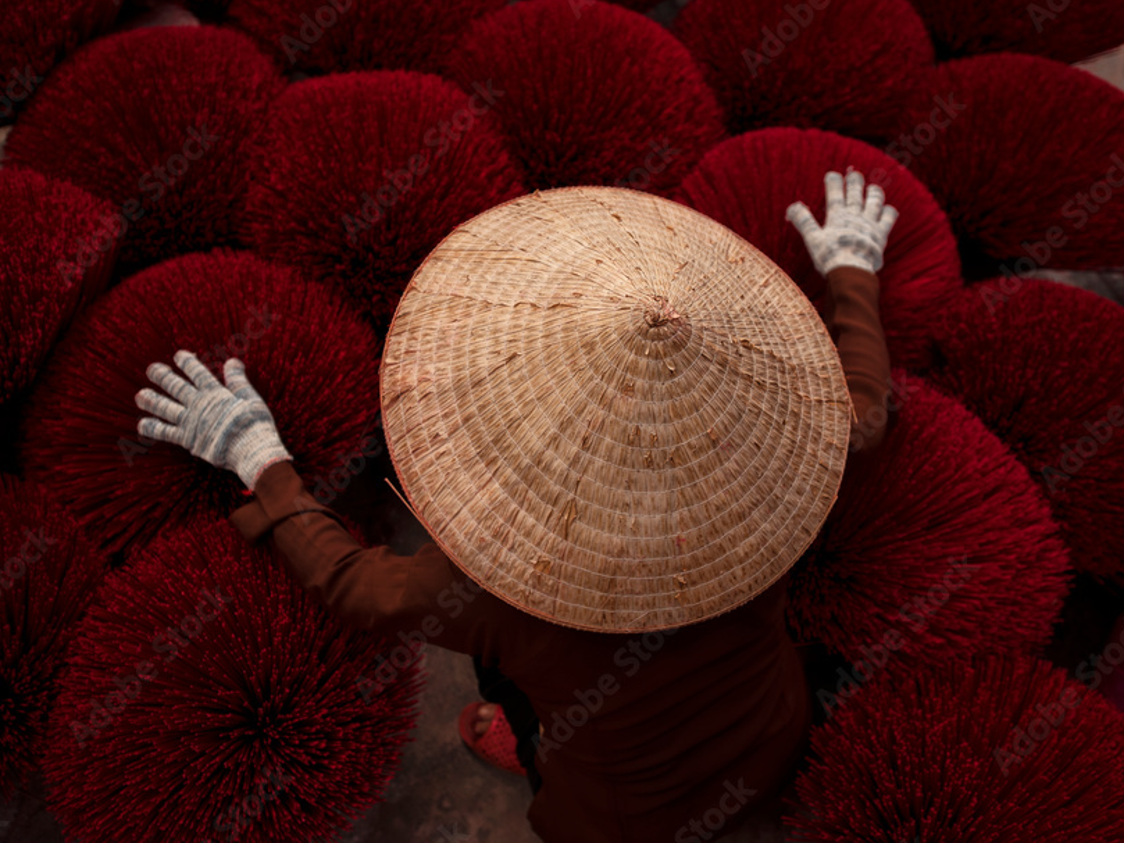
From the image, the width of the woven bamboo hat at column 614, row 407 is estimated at 39.5 cm.
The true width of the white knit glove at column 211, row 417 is 10.9 cm.
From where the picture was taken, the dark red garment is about 84.6 cm away.
